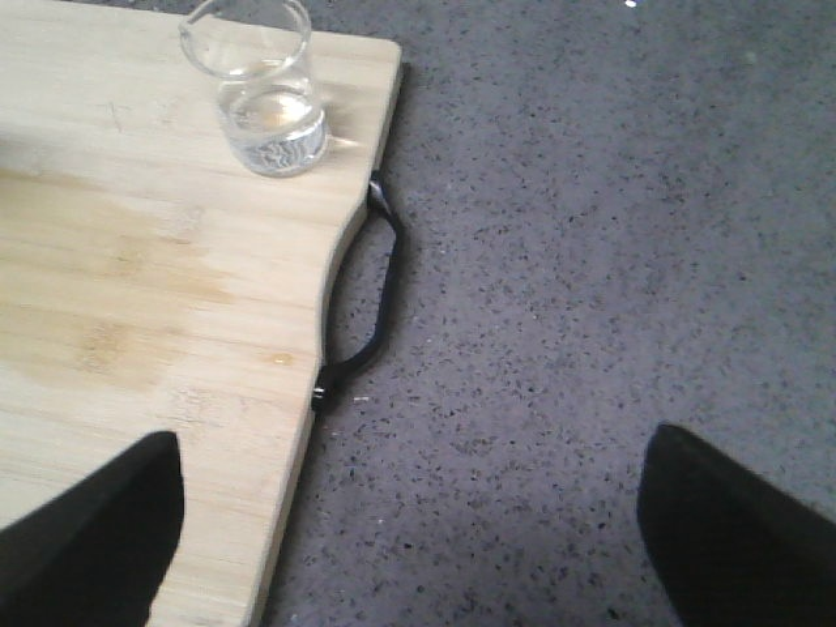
Estimate the distance between the fingertips and the black handle. Answer in inches.
5.1 inches
